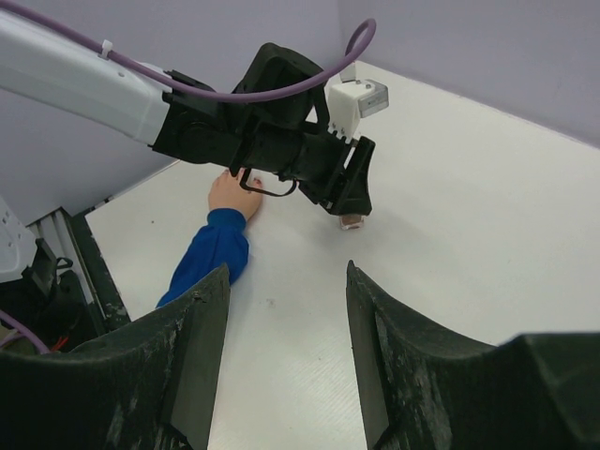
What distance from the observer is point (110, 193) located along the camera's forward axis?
761mm

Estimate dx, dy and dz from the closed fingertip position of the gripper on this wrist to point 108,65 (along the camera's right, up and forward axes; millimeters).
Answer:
(-152, 151, 147)

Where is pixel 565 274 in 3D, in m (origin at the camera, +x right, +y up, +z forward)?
(0.321, -0.058, 0.443)

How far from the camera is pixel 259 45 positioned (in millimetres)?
789

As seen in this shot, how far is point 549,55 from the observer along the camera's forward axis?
553 millimetres

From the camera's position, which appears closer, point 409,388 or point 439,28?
point 409,388

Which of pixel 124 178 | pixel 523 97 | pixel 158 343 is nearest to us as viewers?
pixel 158 343

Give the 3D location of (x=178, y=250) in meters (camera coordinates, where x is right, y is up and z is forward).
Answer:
(-0.200, -0.038, 0.593)

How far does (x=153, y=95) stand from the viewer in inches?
12.15

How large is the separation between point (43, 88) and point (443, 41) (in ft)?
2.172

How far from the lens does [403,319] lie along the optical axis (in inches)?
3.61

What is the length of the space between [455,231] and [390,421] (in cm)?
47.8

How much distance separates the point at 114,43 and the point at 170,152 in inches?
16.84

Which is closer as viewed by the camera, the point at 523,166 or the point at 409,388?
the point at 409,388

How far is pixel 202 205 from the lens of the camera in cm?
65.2

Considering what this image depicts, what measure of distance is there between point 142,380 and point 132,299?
1.762 feet

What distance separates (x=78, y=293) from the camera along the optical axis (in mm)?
559

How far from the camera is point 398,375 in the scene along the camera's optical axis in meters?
0.073

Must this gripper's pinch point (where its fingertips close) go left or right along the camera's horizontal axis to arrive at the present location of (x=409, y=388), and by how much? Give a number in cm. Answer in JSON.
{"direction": "right", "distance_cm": 2.5}

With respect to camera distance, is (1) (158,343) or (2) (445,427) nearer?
(2) (445,427)

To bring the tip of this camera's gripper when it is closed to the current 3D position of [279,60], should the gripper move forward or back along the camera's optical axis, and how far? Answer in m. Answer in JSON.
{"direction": "forward", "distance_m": 0.172}

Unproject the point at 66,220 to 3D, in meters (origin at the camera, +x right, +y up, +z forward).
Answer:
(-0.456, 0.012, 0.703)

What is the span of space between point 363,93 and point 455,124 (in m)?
0.348

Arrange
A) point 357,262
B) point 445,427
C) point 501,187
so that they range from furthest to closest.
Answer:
point 501,187
point 357,262
point 445,427

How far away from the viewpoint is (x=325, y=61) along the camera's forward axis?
3.006 ft

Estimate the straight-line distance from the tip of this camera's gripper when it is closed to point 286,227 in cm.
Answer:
43.1

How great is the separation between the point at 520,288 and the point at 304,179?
293 millimetres
